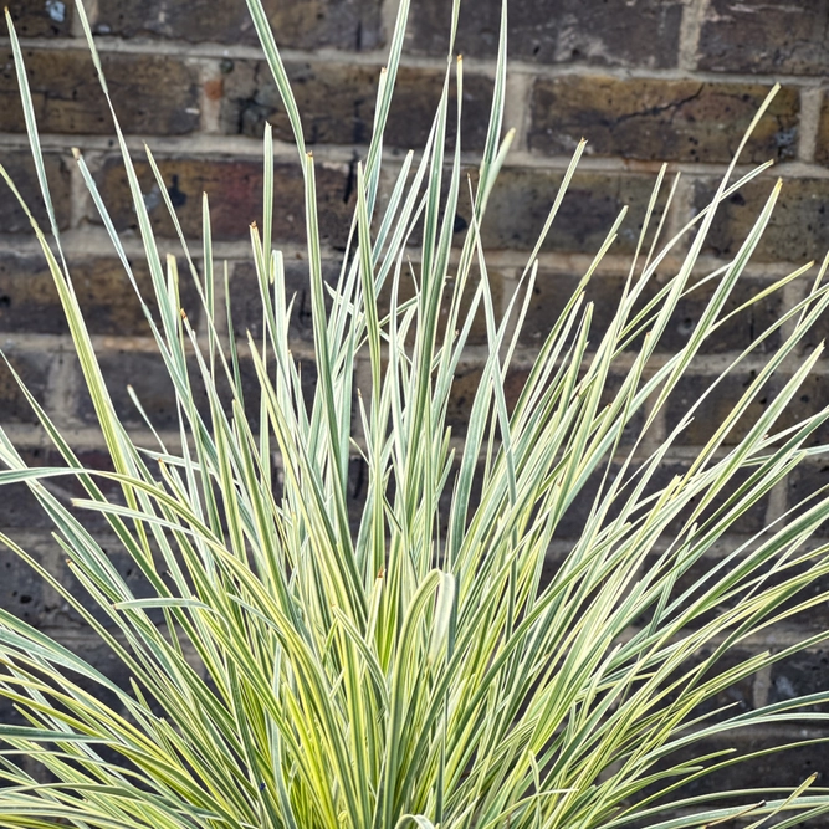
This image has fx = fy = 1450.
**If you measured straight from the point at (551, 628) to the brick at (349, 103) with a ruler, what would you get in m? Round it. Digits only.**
0.48

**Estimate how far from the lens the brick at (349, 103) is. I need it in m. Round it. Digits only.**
1.15

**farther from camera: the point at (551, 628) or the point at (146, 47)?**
point at (146, 47)

